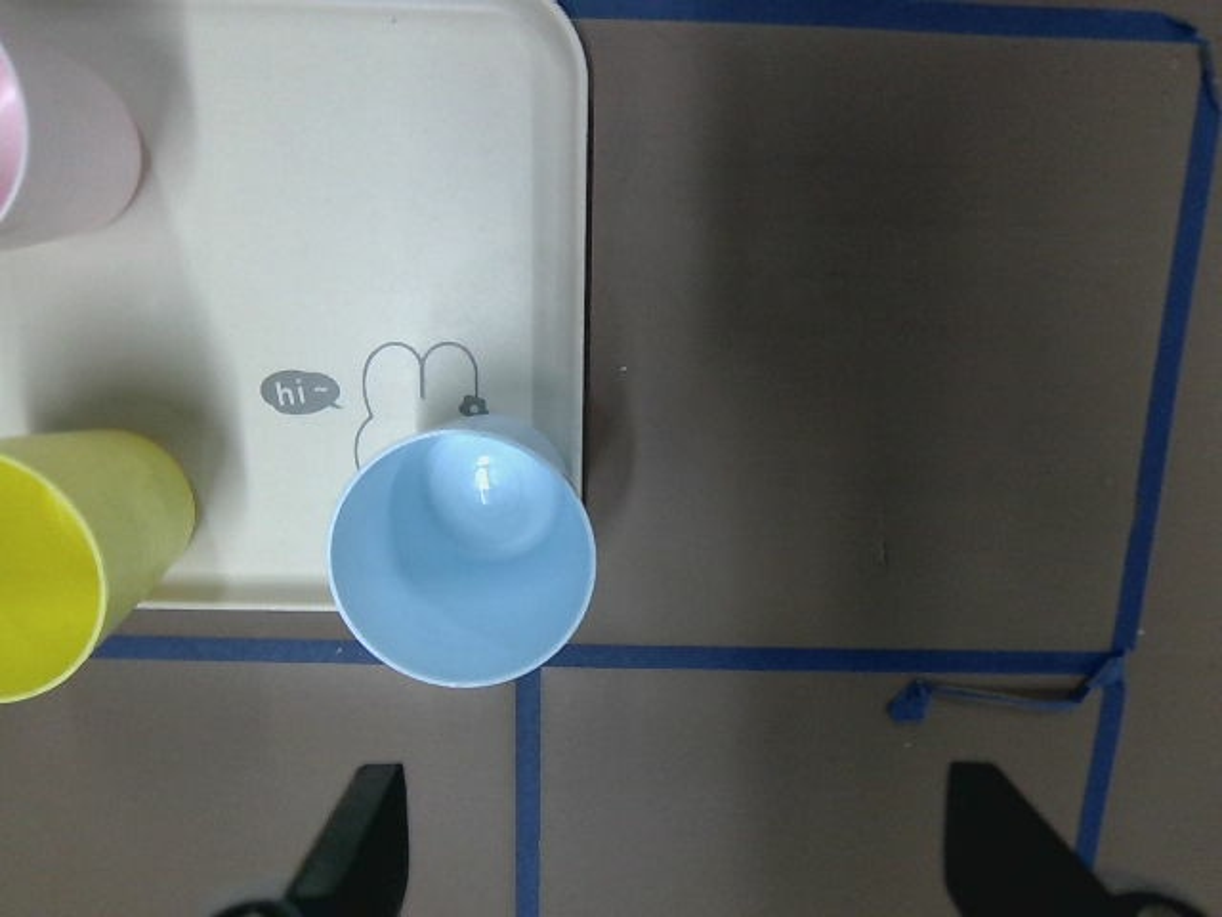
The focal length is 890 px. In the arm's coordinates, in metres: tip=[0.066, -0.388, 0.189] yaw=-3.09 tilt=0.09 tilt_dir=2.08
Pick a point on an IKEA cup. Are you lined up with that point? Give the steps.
IKEA cup: at (461, 530)
Going straight down, the gripper lands at: (631, 518)
Gap right in the picture ≈ -0.065 m
Gap up in the picture ≈ -0.001 m
Picture right, in the arm's axes = (cos(yaw), sin(yaw)) = (cos(-3.09), sin(-3.09)) = (-0.999, -0.052)
Picture up, in the arm's axes = (-sin(yaw), cos(yaw)) = (0.052, -0.999)
Move = gap right × picture right + gap up × picture up = -0.065 × (-0.999, -0.052) + (-0.001) × (0.052, -0.999) = (0.065, 0.004) m
New position = tip + move = (0.066, -0.388) + (0.065, 0.004) = (0.131, -0.384) m
Length of the move = √(0.065² + 0.004²) = 0.065 m
Lined up (within 0.02 m)? 0.065 ≥ 0.02, so no
